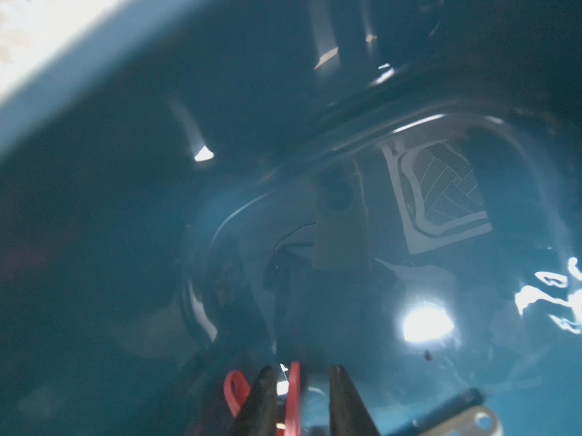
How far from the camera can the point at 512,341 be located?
8.6 cm

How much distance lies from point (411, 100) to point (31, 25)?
158 millimetres

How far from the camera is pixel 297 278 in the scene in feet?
0.332

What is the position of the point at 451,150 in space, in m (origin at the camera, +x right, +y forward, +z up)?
(0.057, 0.084, 0.022)

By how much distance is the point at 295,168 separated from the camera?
95 mm

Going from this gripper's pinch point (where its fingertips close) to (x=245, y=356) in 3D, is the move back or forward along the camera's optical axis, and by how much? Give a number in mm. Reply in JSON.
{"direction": "forward", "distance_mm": 18}

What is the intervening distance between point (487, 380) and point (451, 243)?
0.175 ft

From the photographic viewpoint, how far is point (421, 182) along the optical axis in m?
0.087

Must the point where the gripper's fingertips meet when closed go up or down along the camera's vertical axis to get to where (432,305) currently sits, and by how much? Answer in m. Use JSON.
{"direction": "up", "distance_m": 0.022}

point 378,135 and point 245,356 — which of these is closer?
point 378,135

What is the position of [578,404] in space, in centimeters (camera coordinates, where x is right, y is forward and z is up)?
(10.9, 8.3, -6.6)

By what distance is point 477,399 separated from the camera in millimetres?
90

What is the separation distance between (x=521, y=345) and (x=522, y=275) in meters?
0.026

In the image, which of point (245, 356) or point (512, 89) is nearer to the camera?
point (512, 89)

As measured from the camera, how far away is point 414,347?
0.094 meters

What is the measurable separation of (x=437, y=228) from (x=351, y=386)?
0.196 feet

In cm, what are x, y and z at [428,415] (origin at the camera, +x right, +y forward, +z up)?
(5.7, 9.5, -7.6)

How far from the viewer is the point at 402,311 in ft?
0.306

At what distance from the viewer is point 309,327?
0.102 metres

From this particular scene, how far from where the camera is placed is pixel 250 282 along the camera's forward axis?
0.106 m

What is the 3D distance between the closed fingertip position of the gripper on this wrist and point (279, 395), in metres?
0.025

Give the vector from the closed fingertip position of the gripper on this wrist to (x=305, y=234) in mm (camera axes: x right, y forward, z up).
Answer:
(0, 5, 47)

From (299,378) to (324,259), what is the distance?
4.8cm

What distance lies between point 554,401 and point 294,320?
10.4 centimetres

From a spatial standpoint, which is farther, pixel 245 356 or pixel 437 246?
pixel 245 356
